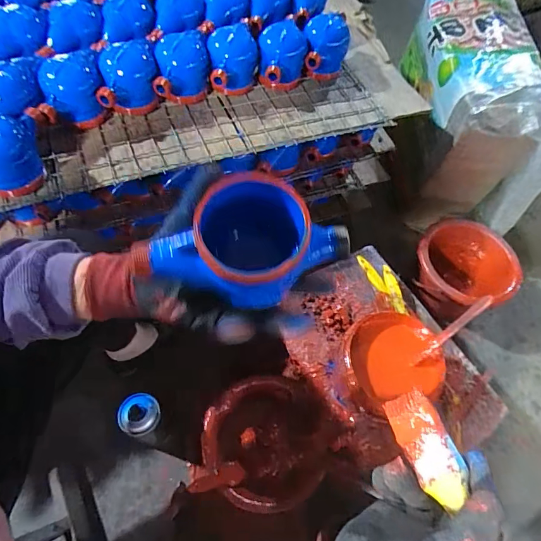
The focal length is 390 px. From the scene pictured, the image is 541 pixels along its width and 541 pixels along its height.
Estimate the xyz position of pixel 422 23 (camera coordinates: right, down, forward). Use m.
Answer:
(0.424, -0.690, 1.082)

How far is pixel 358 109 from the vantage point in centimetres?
70.9

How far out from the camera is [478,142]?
78.0 centimetres

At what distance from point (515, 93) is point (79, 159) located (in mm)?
775

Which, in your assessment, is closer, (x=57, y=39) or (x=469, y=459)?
(x=469, y=459)

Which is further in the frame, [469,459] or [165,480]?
[165,480]

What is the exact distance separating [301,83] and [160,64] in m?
0.26

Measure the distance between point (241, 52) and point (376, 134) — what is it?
0.32 metres

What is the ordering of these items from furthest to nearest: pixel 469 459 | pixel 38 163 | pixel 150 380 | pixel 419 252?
pixel 419 252 → pixel 150 380 → pixel 38 163 → pixel 469 459

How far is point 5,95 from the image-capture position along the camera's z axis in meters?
0.52

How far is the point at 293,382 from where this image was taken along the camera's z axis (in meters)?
0.73

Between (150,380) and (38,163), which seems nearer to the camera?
(38,163)

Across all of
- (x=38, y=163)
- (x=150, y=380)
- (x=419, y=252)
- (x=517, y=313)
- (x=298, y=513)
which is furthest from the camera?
(x=517, y=313)

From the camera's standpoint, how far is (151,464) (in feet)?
2.33

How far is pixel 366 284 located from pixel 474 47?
591mm

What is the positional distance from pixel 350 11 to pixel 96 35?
61.5cm

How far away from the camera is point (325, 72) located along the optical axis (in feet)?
2.41

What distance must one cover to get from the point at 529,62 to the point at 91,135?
817 mm

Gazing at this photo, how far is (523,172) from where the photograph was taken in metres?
0.80

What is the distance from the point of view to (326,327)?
2.235 ft

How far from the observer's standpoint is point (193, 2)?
68.2 centimetres

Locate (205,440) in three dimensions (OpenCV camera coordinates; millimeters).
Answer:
(-113, 294, 671)

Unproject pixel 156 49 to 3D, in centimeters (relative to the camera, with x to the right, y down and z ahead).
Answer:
(-17.6, -34.1, 59.9)
